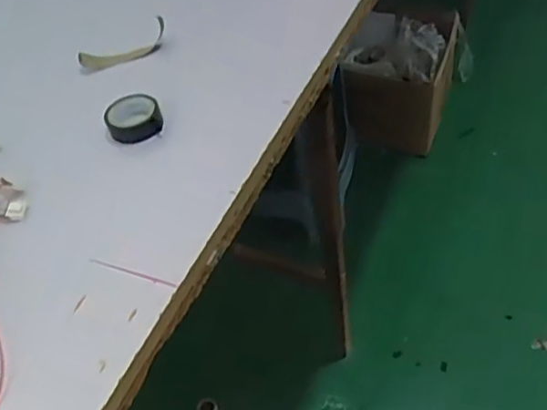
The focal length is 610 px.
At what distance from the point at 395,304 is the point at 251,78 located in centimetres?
57.5

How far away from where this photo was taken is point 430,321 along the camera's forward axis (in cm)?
129.4

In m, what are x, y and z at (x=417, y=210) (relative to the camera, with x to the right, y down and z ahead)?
(0.439, 0.015, 1.836)

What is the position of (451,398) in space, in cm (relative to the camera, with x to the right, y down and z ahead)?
(35.0, 37.9, 120.2)

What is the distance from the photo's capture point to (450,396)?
3.950ft

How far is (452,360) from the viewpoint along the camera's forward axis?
1.25m

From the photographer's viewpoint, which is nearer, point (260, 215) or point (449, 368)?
point (449, 368)

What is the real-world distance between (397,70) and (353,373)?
2.717ft

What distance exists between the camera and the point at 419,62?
1635mm

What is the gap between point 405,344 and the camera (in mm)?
1260

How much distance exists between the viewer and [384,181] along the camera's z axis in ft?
5.62

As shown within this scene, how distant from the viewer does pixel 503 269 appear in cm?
206.3

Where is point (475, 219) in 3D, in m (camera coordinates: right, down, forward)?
(0.645, 0.045, 1.921)

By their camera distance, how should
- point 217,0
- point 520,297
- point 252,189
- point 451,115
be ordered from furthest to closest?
point 520,297, point 451,115, point 217,0, point 252,189

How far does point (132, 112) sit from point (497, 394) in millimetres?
943

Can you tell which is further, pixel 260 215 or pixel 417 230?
pixel 417 230

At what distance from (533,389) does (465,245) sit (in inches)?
33.03

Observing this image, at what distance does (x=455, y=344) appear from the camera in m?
1.26

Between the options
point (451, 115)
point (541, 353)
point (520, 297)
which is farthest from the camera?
point (520, 297)

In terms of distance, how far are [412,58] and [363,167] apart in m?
0.33

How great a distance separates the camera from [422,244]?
1912 mm

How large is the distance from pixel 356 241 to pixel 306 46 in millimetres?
718

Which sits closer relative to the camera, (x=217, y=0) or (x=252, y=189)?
(x=252, y=189)
